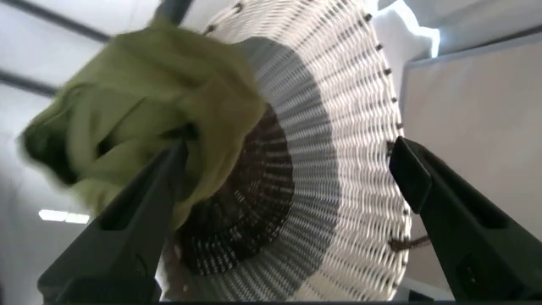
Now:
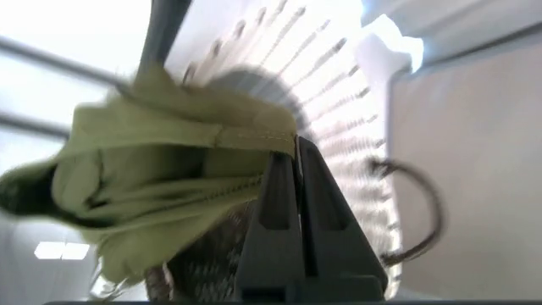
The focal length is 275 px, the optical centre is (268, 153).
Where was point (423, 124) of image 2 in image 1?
[436, 113]
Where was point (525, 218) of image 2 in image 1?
[531, 215]
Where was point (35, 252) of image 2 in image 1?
[39, 213]
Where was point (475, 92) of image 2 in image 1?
[494, 83]
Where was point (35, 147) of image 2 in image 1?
[40, 108]
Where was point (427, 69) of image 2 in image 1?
[444, 57]
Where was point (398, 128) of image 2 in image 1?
[409, 115]
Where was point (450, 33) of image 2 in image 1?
[475, 19]
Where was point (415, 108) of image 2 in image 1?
[429, 96]
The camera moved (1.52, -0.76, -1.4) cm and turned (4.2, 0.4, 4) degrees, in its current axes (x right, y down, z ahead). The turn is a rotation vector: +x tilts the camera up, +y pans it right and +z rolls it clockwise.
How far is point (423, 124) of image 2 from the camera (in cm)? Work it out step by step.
Match in image 1: (436, 113)
Lens distortion: small
Corrected for the turn = (436, 113) rotated by (-4.2, -0.4, -4) degrees = (429, 122)
Shift in x = 429 - 423 = 6 px, too small to triangulate
Depth: about 95.9 cm
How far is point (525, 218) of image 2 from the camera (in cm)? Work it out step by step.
Match in image 1: (531, 215)
Lens distortion: too large to triangulate
Depth: about 69.3 cm
